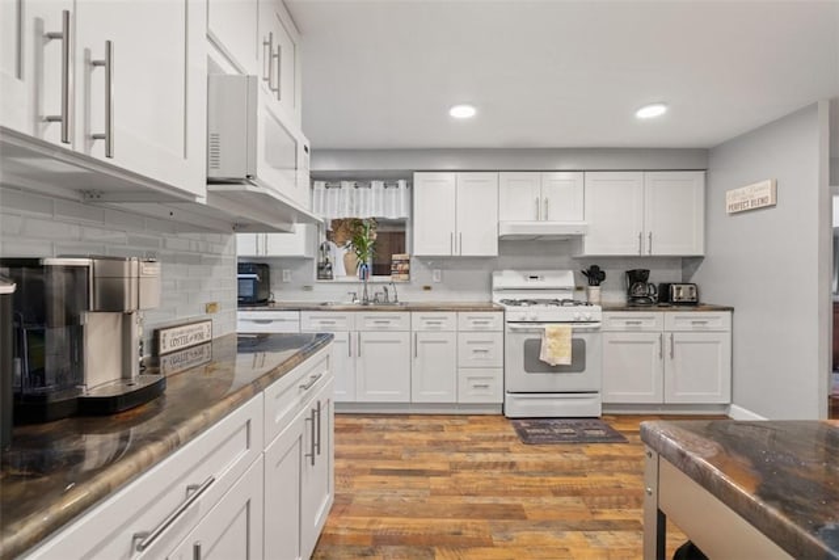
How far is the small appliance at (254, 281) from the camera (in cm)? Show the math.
Edge pixels: (254, 262), (254, 305)
True size: about 38.5 cm
Apparent size = 305 - 262 = 43 px
Focal length: about 420 px
Depth = focal length * true size / apparent size = 420 * 38.5 / 43 = 376.0 cm
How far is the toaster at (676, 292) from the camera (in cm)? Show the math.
Edge pixels: (657, 294), (699, 294)
True size: about 38.4 cm
Apparent size = 699 - 657 = 42 px
Depth = focal length * true size / apparent size = 420 * 38.4 / 42 = 384.0 cm
